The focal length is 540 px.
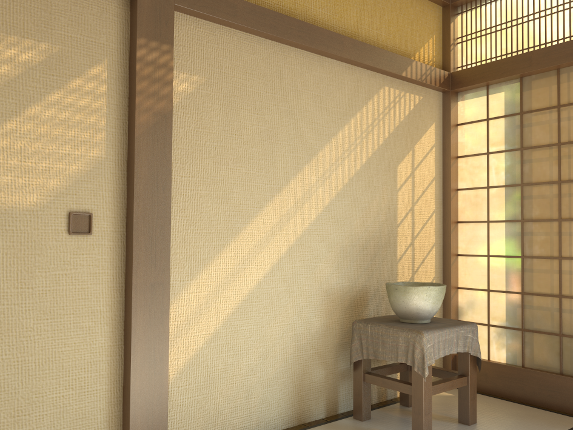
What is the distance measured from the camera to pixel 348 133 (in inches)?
137

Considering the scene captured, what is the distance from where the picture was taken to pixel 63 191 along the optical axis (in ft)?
7.73

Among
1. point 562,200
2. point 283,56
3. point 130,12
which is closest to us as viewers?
point 130,12

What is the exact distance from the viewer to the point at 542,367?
3.56 meters

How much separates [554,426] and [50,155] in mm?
3086

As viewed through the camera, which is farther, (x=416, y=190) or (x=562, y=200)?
(x=416, y=190)

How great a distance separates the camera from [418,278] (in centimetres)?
390

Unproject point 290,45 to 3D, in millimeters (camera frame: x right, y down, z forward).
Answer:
(25, -998, 3185)

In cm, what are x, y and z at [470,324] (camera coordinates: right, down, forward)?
(108, 64, 314)

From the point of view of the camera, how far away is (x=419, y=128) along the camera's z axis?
395cm

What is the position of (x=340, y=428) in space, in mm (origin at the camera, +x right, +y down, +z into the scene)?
(309, 1221, 3060)

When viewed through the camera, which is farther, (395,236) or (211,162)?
(395,236)

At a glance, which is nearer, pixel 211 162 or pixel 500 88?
pixel 211 162

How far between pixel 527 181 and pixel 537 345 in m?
1.11

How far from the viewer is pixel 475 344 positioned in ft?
10.3

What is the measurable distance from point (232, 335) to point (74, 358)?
2.69ft

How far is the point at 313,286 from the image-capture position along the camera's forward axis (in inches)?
128

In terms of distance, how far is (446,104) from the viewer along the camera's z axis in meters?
4.11

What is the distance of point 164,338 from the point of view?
8.34ft

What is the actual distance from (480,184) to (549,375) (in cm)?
139

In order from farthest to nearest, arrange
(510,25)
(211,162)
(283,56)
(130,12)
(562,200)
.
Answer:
1. (510,25)
2. (562,200)
3. (283,56)
4. (211,162)
5. (130,12)

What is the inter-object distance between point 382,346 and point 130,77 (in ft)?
6.43

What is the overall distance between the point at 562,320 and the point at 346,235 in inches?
59.7
